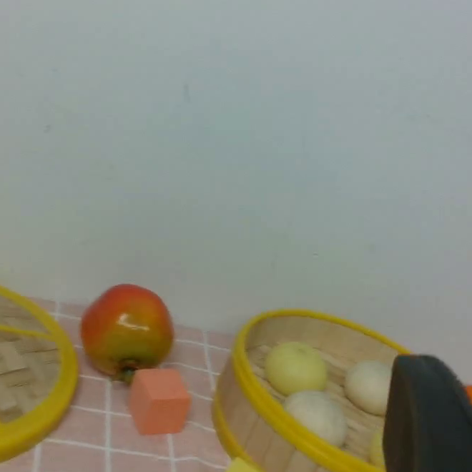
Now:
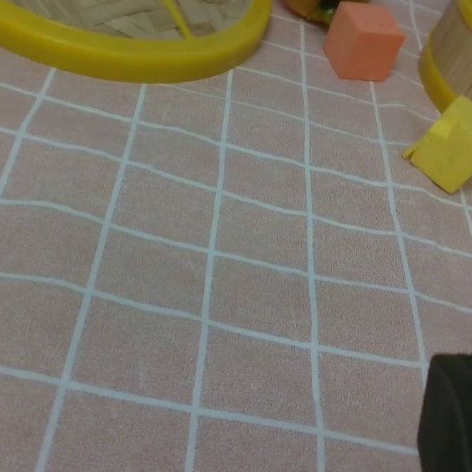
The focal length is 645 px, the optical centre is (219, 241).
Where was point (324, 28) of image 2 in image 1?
[127, 386]
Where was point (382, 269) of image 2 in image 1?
out of view
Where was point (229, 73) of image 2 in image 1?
[37, 447]
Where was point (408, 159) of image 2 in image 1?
out of view
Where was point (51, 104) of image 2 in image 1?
out of view
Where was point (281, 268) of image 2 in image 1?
out of view
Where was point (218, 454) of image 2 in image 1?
out of view
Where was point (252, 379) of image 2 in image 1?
out of view
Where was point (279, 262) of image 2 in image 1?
out of view
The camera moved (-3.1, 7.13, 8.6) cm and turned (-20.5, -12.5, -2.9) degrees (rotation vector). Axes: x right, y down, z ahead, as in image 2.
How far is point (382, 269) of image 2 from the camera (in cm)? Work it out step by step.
Same point in image 1: out of view, so can't triangulate
Estimated depth: about 31.0 cm
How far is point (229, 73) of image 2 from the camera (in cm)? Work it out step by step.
Same point in image 1: (37, 447)
Lens distortion: small
With the camera's turn undone = (37, 447) rotated by (20.5, 12.5, 2.9) degrees = (185, 201)
Disparity in y = 201 - 73 = 128 px
Pixels from centre = 201 - 241 = -40 px
Depth = (focal length * move down - pixels from centre * move ahead) / disparity = (645 * 7.13 - (-40) * 8.6) / 128 = (4598.85 - (-344)) / 128 = 4942.85 / 128 = 38.6 cm
